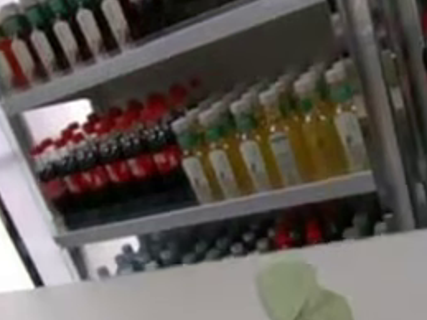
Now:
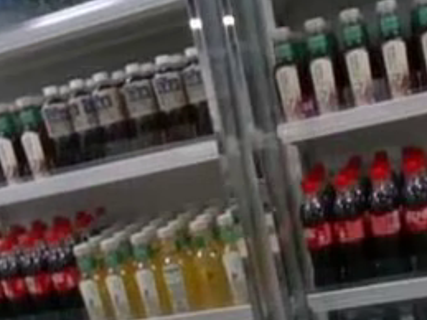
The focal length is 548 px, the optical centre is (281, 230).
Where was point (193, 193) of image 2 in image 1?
[299, 48]
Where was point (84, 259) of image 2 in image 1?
[184, 136]
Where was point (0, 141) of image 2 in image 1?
[81, 12]
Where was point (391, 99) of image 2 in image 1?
out of view
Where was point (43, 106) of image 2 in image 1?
out of view
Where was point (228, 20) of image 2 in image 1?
out of view
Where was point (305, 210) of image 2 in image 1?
out of view
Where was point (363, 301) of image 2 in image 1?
out of view
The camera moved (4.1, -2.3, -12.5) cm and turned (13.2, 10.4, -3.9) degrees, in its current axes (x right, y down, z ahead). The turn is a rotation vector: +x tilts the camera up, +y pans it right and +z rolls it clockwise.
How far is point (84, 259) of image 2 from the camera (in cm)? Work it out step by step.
In image 1: (184, 136)
Lens distortion: small
Without the rotation = (184, 136) rotated by (-13.2, -10.4, 3.9) degrees = (81, 252)
Parallax in y = 252 − 259 = -7 px, too small to triangulate
Depth ≈ 126.4 cm
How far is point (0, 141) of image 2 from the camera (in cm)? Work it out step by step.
In image 1: (81, 12)
Lens distortion: small
Without the rotation = (81, 12) rotated by (-13.2, -10.4, 3.9) degrees = (-11, 120)
Parallax in y = 120 − 141 = -21 px
Pixels from centre = 120 − 230 = -110 px
Depth = (focal length × move down − pixels from centre × move ahead) / parallax = (548 × (-2.3) − (-110) × (-12.5)) / (-21) = (-1260.4 − 1375) / (-21) = -2635.4 / (-21) = 125.5 cm
